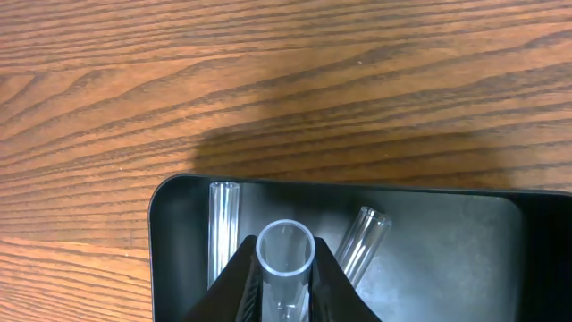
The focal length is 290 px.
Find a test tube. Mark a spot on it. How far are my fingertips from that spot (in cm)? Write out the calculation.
Where the fingertips would meet: pixel (285, 253), depth ~ 9.9 cm
Test tube: pixel (364, 236), depth ~ 15.7 cm
Ahead = object depth - fingertip depth = 15.7 - 9.9 = 5.8 cm
Right of the fingertips ~ 4.2 cm
Down from the fingertips ~ 0.9 cm
Total distance = sqrt(ahead**2 + right**2 + down**2) = sqrt(5.8**2 + 4.2**2 + 0.9**2) = 7.2 cm
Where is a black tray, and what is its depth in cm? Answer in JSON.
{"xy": [471, 264], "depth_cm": 14.7}
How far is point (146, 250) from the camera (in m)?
0.198
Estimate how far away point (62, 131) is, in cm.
20.8
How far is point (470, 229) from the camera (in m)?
0.146
